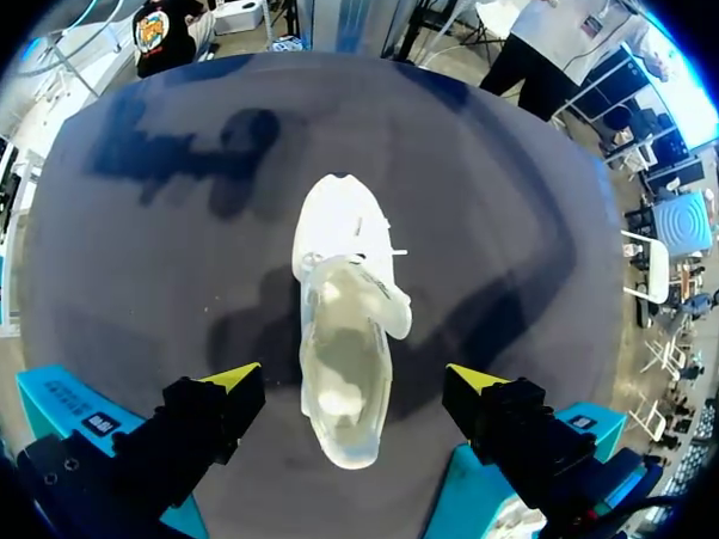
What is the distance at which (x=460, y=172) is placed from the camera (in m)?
0.34

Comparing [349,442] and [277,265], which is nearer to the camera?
[349,442]

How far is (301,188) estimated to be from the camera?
0.972ft

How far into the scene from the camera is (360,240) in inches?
9.08

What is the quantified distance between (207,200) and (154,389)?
27.4 centimetres

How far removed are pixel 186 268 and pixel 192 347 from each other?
0.10 meters

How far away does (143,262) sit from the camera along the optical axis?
0.829ft

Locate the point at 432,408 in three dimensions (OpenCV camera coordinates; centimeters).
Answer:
(9.9, 18.4, 29.1)

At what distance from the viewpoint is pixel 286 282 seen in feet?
0.92

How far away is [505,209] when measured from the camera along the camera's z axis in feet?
1.12

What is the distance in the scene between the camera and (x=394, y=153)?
0.32 m

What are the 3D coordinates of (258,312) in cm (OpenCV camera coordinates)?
(-11.6, 5.0, 27.3)

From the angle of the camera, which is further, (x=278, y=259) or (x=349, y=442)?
(x=278, y=259)

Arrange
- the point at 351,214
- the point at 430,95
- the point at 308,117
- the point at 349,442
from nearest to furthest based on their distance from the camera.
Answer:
the point at 349,442
the point at 351,214
the point at 308,117
the point at 430,95

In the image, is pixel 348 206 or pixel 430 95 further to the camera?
pixel 430 95

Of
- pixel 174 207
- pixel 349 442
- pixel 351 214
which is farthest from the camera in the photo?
pixel 174 207

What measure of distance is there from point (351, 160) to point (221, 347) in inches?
11.28

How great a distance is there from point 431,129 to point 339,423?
0.41 m

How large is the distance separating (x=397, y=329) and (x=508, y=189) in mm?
340

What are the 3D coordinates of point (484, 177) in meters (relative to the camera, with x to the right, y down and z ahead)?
(0.195, -0.144, 0.342)

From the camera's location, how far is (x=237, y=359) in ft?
0.86

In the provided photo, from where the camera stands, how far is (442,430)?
0.29m

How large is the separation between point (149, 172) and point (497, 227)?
536 mm
